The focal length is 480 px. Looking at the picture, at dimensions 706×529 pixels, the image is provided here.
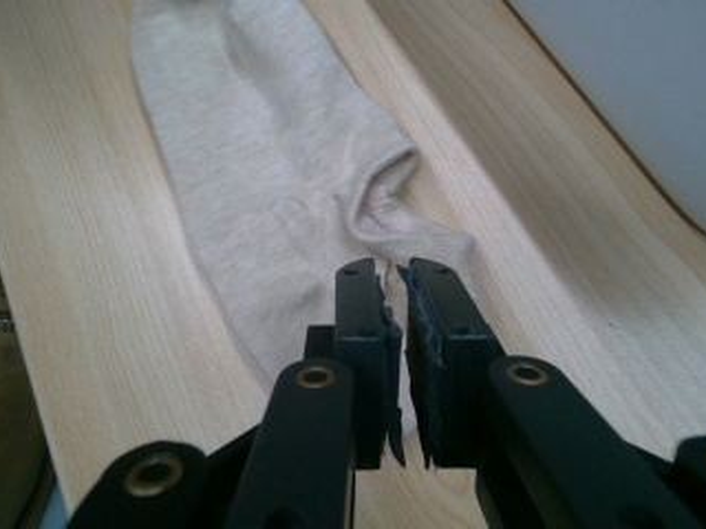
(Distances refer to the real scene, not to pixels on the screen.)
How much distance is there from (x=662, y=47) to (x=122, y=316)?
0.19 metres

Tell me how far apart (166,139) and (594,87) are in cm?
15.8

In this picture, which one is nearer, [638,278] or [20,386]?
[638,278]

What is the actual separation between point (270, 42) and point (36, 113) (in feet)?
0.34

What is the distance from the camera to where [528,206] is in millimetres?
165

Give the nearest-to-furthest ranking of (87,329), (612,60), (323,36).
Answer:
(612,60)
(87,329)
(323,36)

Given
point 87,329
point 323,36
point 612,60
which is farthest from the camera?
point 323,36

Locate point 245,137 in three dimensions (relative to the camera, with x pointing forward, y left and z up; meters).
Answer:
(0.184, 0.041, 0.049)

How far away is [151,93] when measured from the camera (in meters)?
0.20

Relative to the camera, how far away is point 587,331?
0.498 feet

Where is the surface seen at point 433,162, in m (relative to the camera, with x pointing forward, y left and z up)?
(0.173, -0.029, 0.037)

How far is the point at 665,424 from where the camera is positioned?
142 millimetres

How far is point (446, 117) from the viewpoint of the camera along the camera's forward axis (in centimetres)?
17.8

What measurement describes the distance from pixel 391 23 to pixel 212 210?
0.10 meters

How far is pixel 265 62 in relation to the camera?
0.19 m

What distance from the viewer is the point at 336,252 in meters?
0.17

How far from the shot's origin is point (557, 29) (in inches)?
6.51

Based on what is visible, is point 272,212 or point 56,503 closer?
point 272,212

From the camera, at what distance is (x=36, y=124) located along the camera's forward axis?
19.8 cm

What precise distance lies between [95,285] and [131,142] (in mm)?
59

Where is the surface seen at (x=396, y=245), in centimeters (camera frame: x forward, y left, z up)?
(15.6, -1.4, 0.6)

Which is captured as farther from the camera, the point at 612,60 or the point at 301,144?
the point at 301,144
